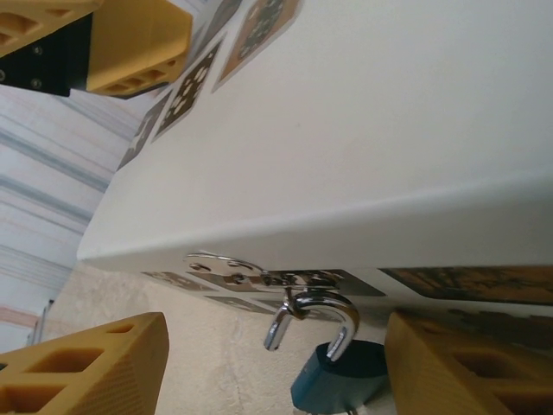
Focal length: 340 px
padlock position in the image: [333, 386]
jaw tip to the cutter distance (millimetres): cutter not found
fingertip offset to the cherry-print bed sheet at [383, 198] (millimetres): cherry-print bed sheet not visible
